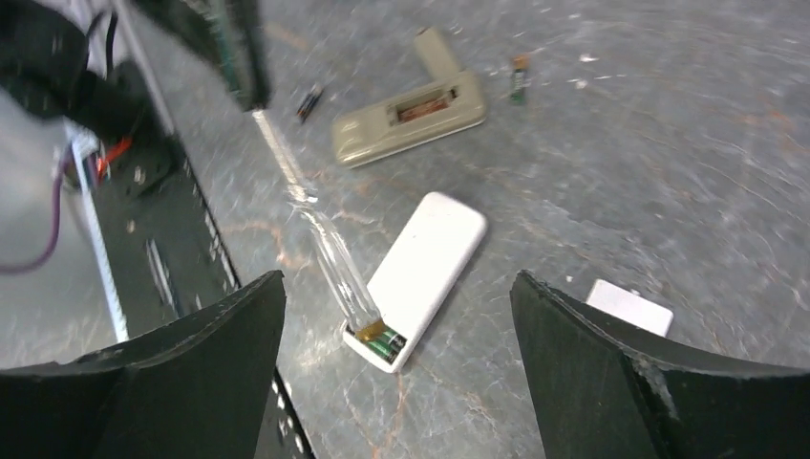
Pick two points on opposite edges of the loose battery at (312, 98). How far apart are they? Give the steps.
True size ≈ 3.9 cm
Edge pixels: (299, 118), (320, 86)
Size in pixels = sqrt((320 - 299)^2 + (118 - 86)^2) = 38 px
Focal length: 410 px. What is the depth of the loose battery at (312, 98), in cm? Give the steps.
Depth = focal length * true size / size in pixels = 410 * 3.9 / 38 = 42.1 cm
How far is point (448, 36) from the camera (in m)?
0.383
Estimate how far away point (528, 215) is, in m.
0.310
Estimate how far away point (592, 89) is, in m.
0.327
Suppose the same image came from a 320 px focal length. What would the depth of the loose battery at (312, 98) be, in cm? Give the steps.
Depth = focal length * true size / size in pixels = 320 * 3.9 / 38 = 32.8 cm
